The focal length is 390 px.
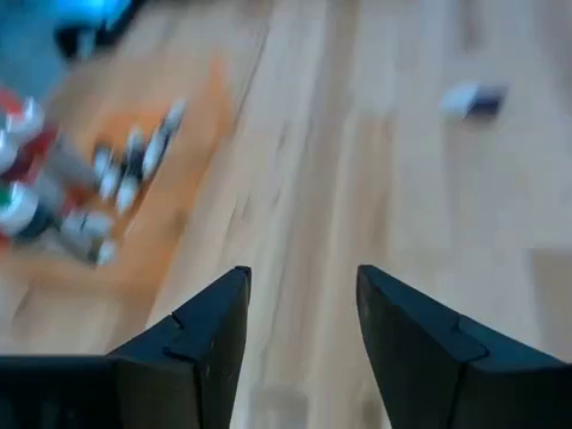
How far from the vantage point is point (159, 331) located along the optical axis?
0.067 meters

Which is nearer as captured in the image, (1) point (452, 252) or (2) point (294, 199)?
(1) point (452, 252)

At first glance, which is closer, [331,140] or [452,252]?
[452,252]

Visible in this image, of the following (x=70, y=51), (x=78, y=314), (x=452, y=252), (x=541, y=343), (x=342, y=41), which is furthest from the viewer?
(x=70, y=51)

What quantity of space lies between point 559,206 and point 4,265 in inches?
16.45

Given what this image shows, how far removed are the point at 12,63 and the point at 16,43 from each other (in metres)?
0.322

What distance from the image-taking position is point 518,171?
0.305m

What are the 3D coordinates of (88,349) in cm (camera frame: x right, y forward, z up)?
(-14.9, 28.2, -10.2)

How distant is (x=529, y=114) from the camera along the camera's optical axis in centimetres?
33.6

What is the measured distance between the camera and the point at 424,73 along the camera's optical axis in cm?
39.5

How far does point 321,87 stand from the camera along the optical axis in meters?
0.415

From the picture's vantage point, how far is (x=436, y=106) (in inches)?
14.30

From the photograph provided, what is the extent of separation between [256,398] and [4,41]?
143.74 inches

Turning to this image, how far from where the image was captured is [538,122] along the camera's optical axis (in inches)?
12.99

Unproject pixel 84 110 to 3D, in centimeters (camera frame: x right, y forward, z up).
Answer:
(-23.8, 44.3, 12.3)

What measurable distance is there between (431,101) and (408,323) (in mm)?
341

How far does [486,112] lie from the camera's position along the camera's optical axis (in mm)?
347

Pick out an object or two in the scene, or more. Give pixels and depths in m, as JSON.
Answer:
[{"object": "bottles", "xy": [30, 179], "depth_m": 0.320}, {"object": "lone dropper", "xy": [477, 100], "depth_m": 0.358}]
